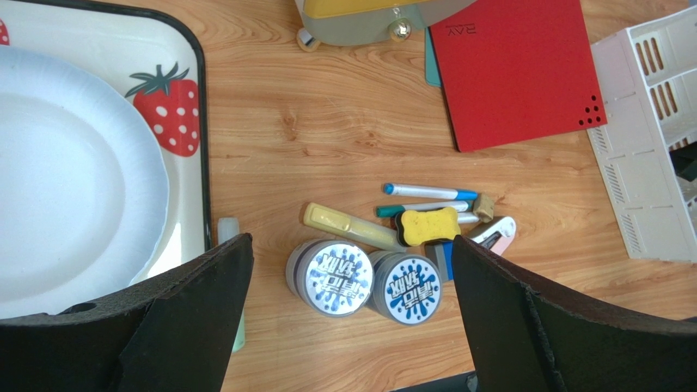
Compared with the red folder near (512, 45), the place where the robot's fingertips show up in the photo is lower.
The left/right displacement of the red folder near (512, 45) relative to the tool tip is 20 cm to the right.
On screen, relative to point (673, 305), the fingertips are higher.
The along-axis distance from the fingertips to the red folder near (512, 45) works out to 37 cm.
